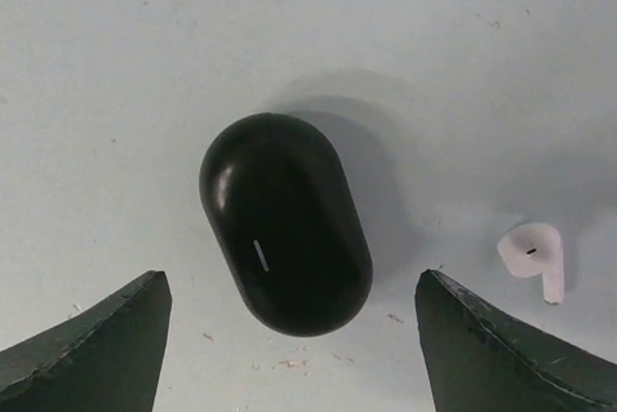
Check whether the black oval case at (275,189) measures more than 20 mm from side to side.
Yes.
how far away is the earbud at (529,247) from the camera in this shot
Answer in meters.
0.164 m.
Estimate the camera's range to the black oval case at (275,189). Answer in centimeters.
14.3 cm.
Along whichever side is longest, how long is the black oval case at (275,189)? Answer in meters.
0.063 m.
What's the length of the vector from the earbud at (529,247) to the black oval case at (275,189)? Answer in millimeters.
79 mm.
